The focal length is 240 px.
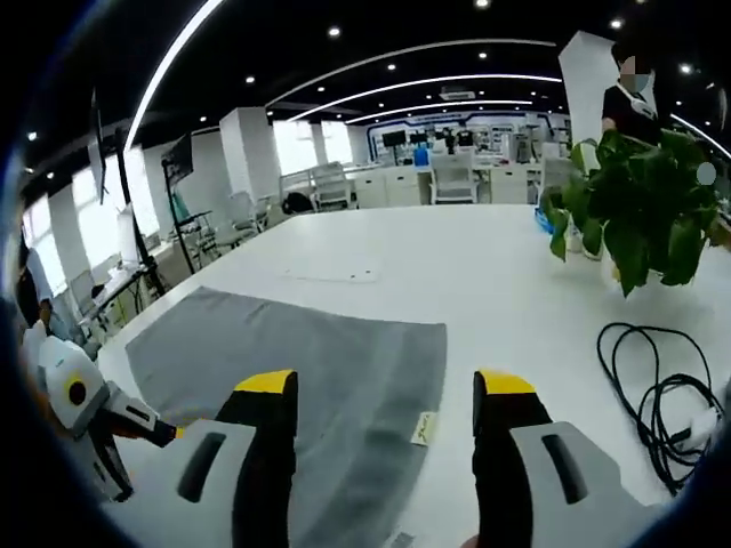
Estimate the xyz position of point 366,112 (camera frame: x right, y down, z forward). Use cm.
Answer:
(-34.8, -437.8, 586.2)

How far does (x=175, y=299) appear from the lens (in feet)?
1.828

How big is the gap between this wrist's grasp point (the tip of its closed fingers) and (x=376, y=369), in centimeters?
16.9

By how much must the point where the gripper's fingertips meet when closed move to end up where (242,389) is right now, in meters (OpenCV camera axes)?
(-0.066, -0.006, -0.051)

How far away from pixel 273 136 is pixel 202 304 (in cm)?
554.6

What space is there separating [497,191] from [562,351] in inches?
96.98

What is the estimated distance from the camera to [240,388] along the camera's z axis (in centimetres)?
7.7

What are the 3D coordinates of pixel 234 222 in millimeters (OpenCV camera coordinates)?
(-2155, -664, 3123)

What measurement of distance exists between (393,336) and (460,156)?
100.77 inches

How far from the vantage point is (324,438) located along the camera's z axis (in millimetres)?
198

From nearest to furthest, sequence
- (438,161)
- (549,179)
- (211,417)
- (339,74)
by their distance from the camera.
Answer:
(211,417) → (549,179) → (438,161) → (339,74)

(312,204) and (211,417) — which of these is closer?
(211,417)

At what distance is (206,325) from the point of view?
1.340 feet

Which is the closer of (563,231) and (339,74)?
(563,231)

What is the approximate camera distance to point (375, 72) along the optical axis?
142.87 inches

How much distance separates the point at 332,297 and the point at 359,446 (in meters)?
0.296

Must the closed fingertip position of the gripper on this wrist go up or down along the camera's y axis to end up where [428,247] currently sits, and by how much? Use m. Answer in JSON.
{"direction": "up", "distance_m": 0.102}

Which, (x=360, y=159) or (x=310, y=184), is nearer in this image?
(x=310, y=184)

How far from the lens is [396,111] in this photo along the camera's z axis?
5.650 metres

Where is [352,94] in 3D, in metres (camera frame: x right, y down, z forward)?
(-0.600, -3.984, 4.528)

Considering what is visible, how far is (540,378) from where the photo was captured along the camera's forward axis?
210 mm

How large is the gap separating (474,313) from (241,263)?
0.729 metres

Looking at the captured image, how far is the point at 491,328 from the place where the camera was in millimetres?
305

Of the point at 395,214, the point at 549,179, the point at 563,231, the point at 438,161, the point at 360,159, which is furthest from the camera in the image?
the point at 360,159

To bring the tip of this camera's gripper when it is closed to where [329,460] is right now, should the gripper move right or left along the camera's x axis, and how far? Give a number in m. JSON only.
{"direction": "left", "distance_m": 0.059}

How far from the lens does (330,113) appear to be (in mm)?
5619

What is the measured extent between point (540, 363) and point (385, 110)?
23.252 feet
